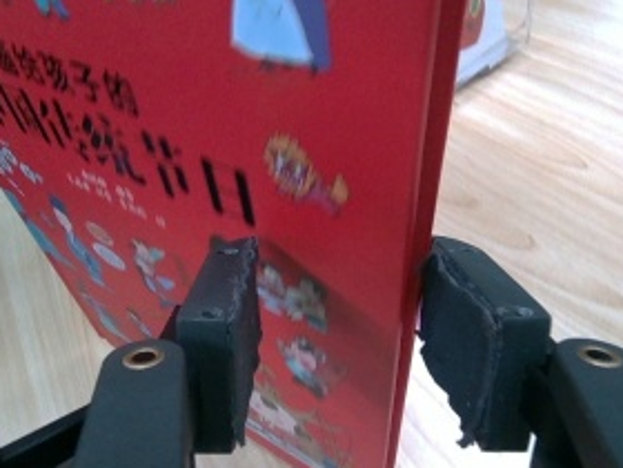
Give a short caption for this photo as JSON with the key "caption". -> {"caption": "A red illustrated book with Chinese text between two black gripper fingers"}
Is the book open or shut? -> Shut
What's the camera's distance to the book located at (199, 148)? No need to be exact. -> 10 centimeters
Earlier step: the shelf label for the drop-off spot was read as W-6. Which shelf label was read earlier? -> W-6
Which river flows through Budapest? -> The Danube flows through Budapest.
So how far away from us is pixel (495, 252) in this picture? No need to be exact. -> 26 centimeters
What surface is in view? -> A pale, light-coloured surface with a wood-grain pattern.
